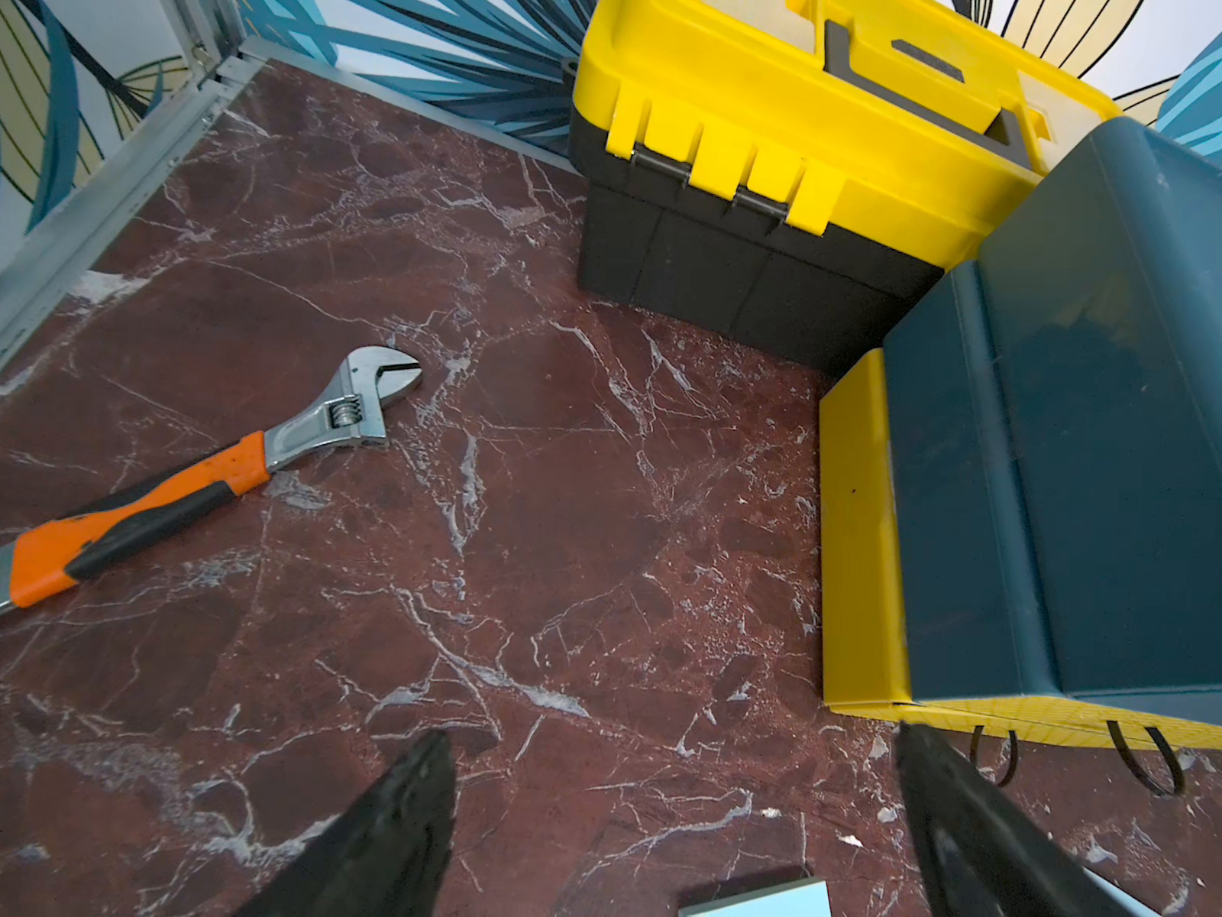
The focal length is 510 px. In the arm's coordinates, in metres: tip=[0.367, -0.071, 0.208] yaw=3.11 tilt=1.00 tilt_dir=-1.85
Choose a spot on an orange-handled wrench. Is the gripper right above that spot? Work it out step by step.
Orange-handled wrench: at (69, 549)
Spot straight below the gripper: (542, 746)
Error right in the picture ≈ -0.209 m
Error up in the picture ≈ 0.071 m
Picture right, in the arm's axes = (cos(yaw), sin(yaw)) = (cos(3.11), sin(3.11)) = (-1.000, 0.032)
Picture up, in the arm's axes = (-sin(yaw), cos(yaw)) = (-0.032, -1.000)
Move = error right × picture right + error up × picture up = -0.209 × (-1.000, 0.032) + 0.071 × (-0.032, -1.000) = (0.207, -0.078) m
Target = tip + move = (0.367, -0.071) + (0.207, -0.078) = (0.574, -0.149) m
Length of the move = √(0.207² + (-0.078)²) = 0.221 m
Lined up (within 0.02 m)? 0.221 ≥ 0.02, so no
